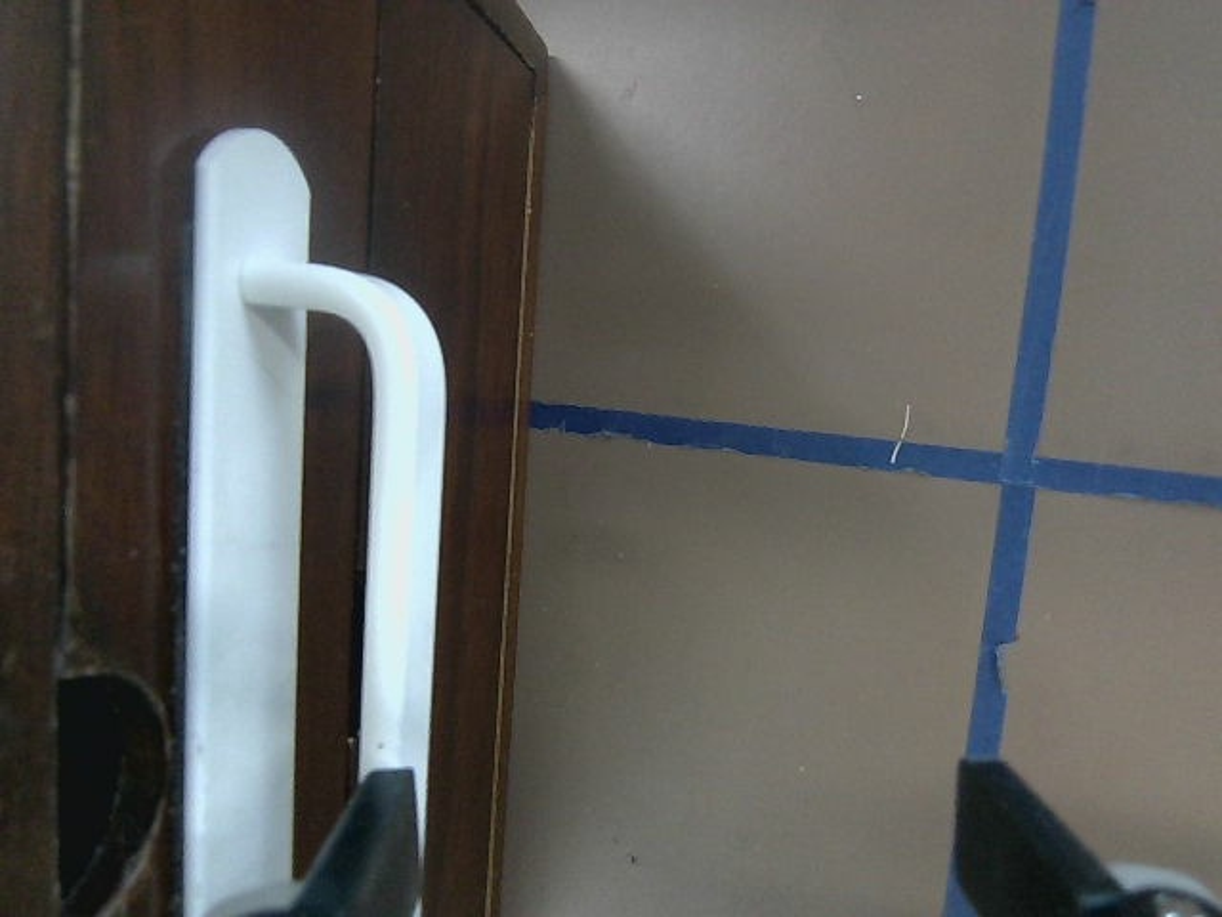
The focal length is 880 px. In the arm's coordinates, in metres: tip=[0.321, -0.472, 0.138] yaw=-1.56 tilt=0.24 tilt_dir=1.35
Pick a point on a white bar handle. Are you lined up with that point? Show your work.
White bar handle: at (409, 497)
Where the gripper would land: (747, 616)
Gap right in the picture ≈ -0.039 m
Gap up in the picture ≈ 0.054 m
Picture right, in the arm's axes = (cos(yaw), sin(yaw)) = (cos(-1.56), sin(-1.56)) = (0.011, -1.000)
Picture up, in the arm's axes = (-sin(yaw), cos(yaw)) = (1.000, 0.011)
Move = gap right · picture right + gap up · picture up = -0.039 · (0.011, -1.000) + 0.054 · (1.000, 0.011) = (0.054, 0.040) m
New position = tip + move = (0.321, -0.472) + (0.054, 0.040) = (0.375, -0.432) m
Distance to move = √(0.054² + 0.040²) = 0.067 m
Lined up (within 0.02 m)? 0.067 ≥ 0.02, so no
